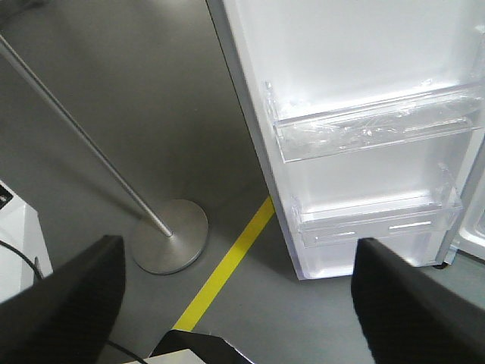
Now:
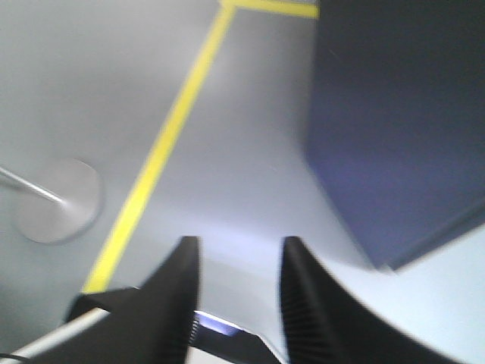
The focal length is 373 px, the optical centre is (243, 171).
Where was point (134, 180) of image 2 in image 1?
[239, 231]
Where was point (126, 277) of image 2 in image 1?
[211, 324]
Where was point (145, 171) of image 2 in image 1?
[250, 225]
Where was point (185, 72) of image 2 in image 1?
hidden
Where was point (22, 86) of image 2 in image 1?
[162, 131]
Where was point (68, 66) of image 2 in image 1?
[202, 120]
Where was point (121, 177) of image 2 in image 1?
[228, 226]
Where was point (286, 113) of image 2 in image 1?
hidden
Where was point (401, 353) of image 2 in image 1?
on the gripper
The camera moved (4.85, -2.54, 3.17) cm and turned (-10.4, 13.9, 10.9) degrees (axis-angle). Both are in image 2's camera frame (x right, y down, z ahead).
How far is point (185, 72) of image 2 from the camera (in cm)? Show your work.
Match in image 1: hidden, so can't triangulate
Depth ≈ 136.5 cm
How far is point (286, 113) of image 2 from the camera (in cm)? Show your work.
Match in image 1: hidden, so can't triangulate
Depth ≈ 124.6 cm
